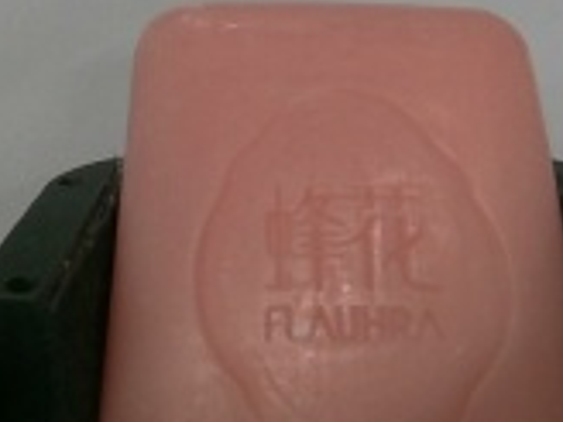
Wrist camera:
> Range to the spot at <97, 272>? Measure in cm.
about 7.5 centimetres
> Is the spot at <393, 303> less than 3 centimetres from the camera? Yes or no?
no
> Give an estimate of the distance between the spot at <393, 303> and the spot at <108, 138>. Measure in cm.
about 6.2 centimetres
